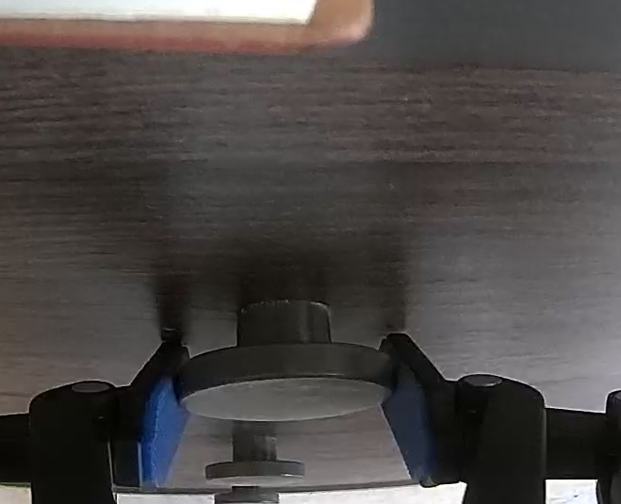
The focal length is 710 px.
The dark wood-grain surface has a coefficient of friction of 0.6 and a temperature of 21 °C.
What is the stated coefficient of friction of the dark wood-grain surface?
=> The stated coefficient of friction of the surface is 0.6.
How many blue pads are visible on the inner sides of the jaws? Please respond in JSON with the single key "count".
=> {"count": 2}
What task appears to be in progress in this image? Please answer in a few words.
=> Gripping a round grey object.
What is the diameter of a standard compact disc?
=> A standard compact disc is 12 centimetres in diameter.
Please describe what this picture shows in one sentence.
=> A black gripper with blue pads holds a round, dark grey, disc-shaped object against a dark wood-grain surface, with part of a white item with a reddish-brown edge visible at the top left.
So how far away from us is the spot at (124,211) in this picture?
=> 98 millimetres.
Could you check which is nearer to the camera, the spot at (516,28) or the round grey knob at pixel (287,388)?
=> The spot at (516,28).
